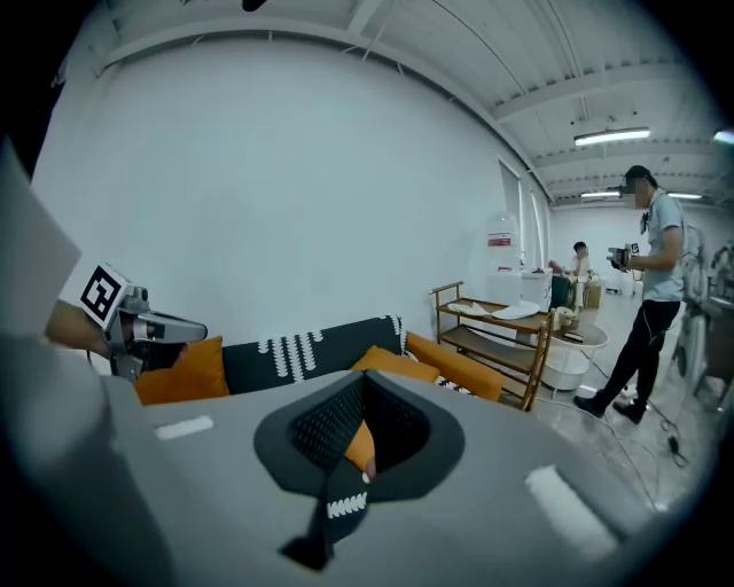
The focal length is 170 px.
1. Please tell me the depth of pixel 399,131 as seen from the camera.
Somewhere near 96cm.
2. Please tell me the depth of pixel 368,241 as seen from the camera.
Somewhere near 94cm.
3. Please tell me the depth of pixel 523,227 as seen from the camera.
Somewhere near 229cm.
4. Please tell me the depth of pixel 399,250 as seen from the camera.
Somewhere near 104cm.
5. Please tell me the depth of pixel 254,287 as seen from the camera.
Somewhere near 71cm.
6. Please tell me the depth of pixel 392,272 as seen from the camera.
Somewhere near 104cm.
